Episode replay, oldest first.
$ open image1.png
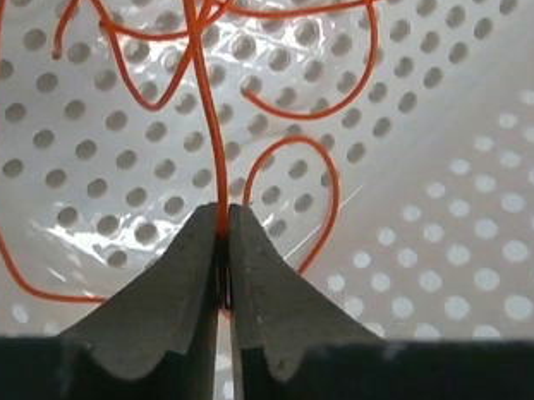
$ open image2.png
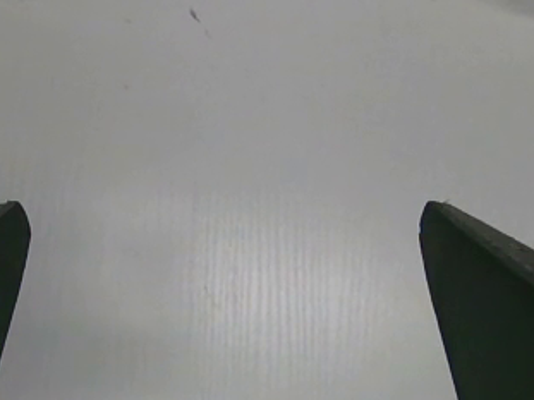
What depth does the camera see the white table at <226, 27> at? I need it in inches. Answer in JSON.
{"value_in": 12.9}

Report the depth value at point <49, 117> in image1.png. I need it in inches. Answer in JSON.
{"value_in": 7.2}

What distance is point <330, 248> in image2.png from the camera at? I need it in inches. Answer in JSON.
{"value_in": 13.1}

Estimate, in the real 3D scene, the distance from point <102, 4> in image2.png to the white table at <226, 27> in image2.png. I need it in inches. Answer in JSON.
{"value_in": 2.4}

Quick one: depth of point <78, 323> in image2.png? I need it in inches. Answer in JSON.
{"value_in": 11.7}

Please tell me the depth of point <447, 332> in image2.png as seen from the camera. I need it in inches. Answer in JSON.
{"value_in": 5.5}

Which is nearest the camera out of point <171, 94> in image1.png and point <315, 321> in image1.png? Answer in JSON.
{"value": "point <315, 321> in image1.png"}

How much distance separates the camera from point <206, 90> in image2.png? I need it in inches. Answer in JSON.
{"value_in": 12.7}

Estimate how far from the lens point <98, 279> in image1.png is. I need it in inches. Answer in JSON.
{"value_in": 8.1}

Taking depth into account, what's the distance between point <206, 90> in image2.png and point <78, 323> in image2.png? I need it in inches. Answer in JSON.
{"value_in": 4.8}

